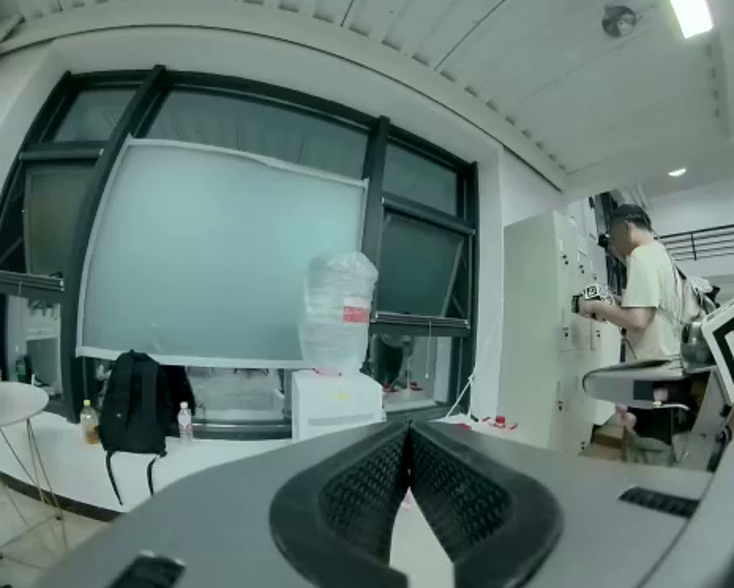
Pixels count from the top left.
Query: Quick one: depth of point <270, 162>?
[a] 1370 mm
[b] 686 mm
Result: a
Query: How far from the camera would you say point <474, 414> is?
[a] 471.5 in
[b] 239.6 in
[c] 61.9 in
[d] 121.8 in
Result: c
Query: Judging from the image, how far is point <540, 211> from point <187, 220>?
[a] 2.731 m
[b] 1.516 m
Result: a
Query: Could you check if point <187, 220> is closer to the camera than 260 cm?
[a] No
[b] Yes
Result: b
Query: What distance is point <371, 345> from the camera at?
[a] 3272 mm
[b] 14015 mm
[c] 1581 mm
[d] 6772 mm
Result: c
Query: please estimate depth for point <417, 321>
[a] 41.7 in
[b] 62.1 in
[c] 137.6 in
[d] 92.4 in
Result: b
